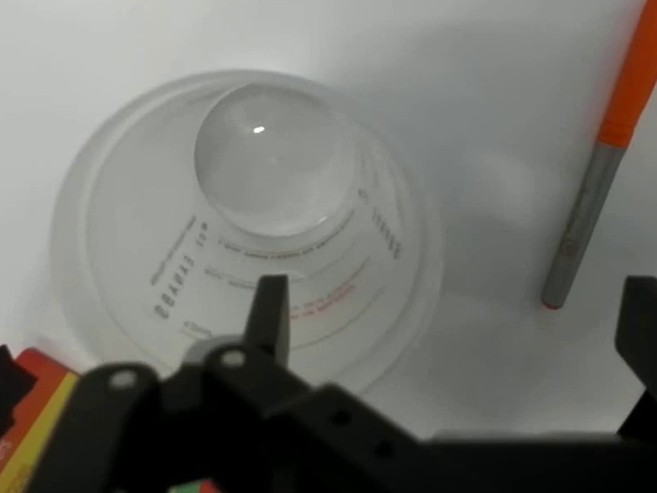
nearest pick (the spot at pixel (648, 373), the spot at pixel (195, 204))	spot at pixel (648, 373)
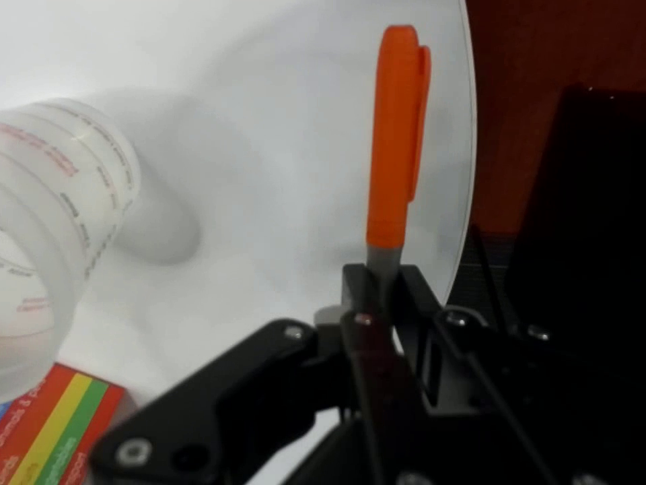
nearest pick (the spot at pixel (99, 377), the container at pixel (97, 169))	container at pixel (97, 169)
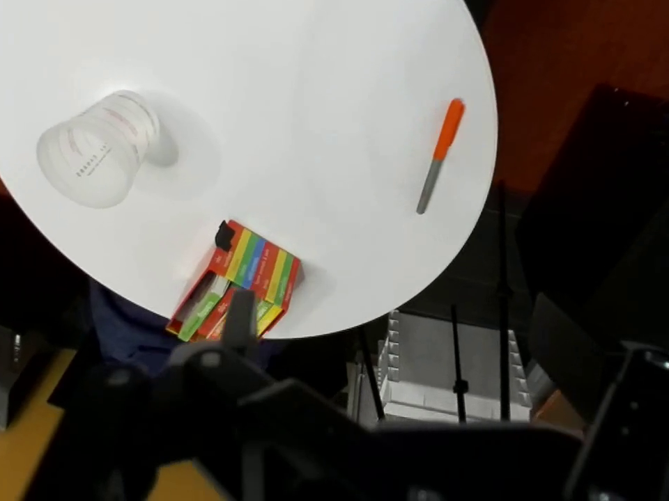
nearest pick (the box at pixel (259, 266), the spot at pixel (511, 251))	box at pixel (259, 266)
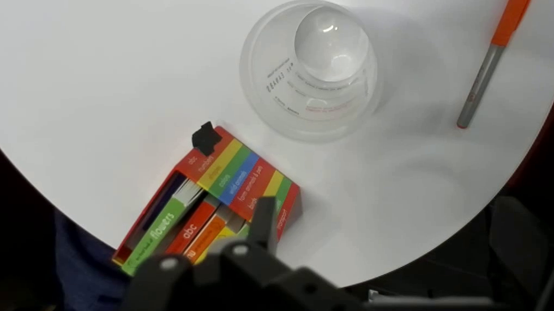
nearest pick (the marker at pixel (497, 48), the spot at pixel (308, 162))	marker at pixel (497, 48)
